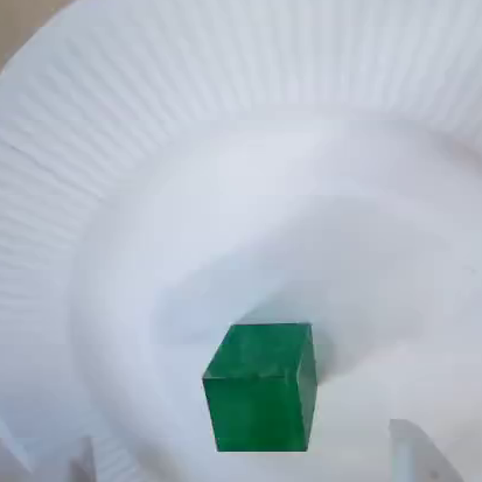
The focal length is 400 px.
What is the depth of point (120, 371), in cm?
11.9
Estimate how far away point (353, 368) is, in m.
0.12
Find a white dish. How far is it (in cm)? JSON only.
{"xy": [201, 81], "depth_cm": 8.7}
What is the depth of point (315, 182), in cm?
9.7
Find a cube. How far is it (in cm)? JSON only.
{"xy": [260, 372], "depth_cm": 9.2}
